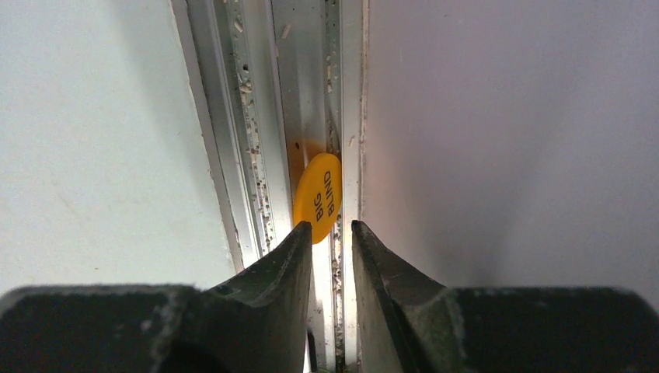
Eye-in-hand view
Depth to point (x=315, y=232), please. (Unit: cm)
17.1 centimeters
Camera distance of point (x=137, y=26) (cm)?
9.4 centimeters
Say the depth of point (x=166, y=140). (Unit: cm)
11.1 centimeters
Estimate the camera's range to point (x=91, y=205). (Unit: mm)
118 millimeters
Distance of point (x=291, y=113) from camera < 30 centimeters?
Yes
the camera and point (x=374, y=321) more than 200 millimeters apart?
No
